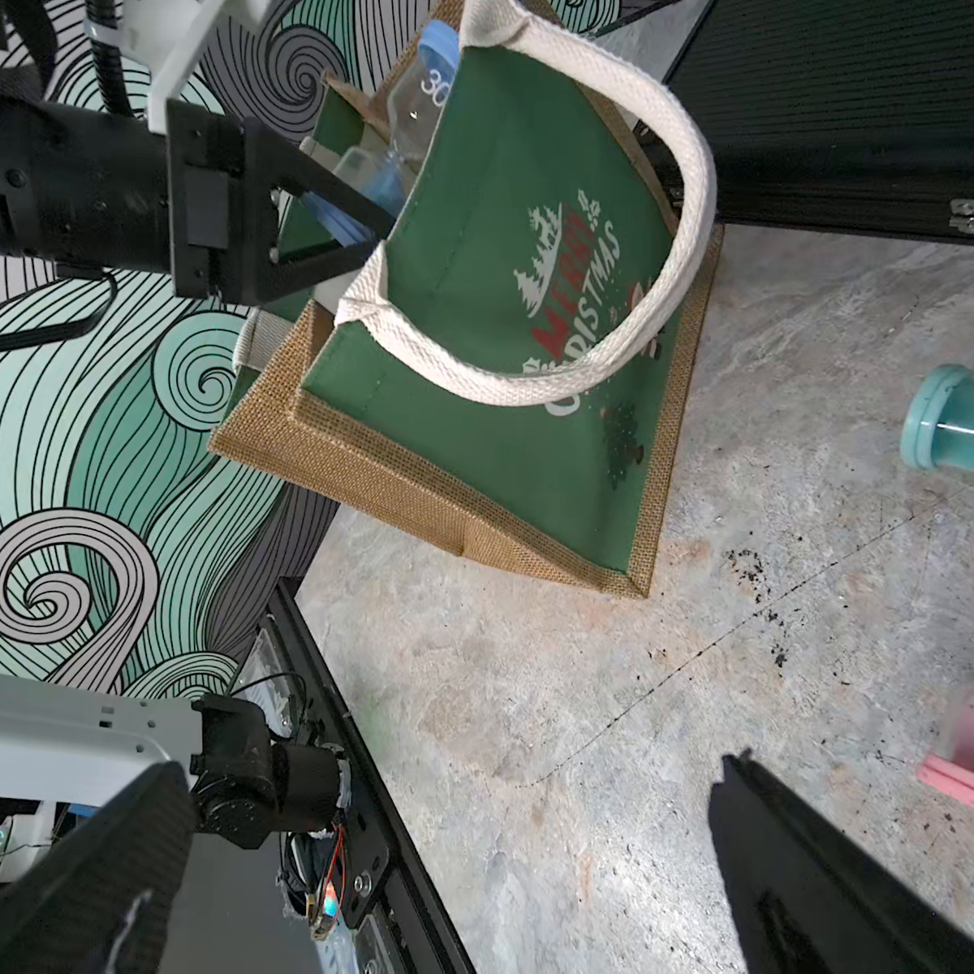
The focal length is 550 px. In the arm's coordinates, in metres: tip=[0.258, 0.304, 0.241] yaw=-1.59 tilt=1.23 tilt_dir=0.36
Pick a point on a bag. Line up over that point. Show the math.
Bag: pixel (532, 272)
Going straight down, the gripper lands at: (853, 853)
Offset right in the image ≈ -0.009 m
Offset up in the image ≈ 0.216 m
Image right, in the arm's axes = (cos(yaw), sin(yaw)) = (cos(-1.59), sin(-1.59)) = (-0.019, -1.000)
Image up, in the arm's axes = (-sin(yaw), cos(yaw)) = (1.000, -0.019)
Move = offset right · image right + offset up · image up = -0.009 · (-0.019, -1.000) + 0.216 · (1.000, -0.019) = (0.216, 0.005) m
Target = tip + move = (0.258, 0.304) + (0.216, 0.005) = (0.474, 0.309) m
Distance to move = √(0.216² + 0.005²) = 0.216 m
Lined up before the move (within 0.02 m)? 0.216 ≥ 0.02, so no
